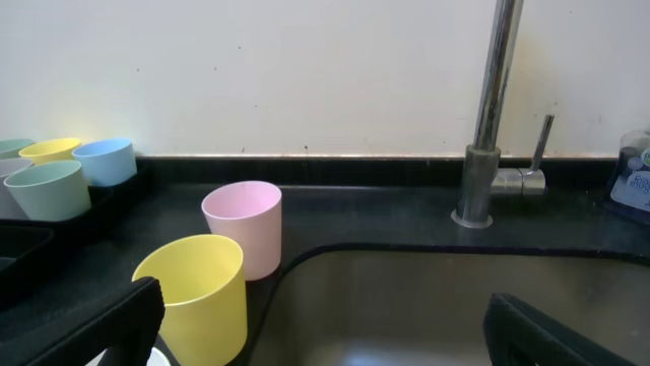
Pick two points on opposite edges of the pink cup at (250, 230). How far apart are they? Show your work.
Physical span ≈ 6.6 cm
Edges: (210, 230), (280, 230)
Span in the image = 280 − 210 = 70 px
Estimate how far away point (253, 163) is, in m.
0.506
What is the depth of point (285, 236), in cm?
40.1
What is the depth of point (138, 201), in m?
0.494
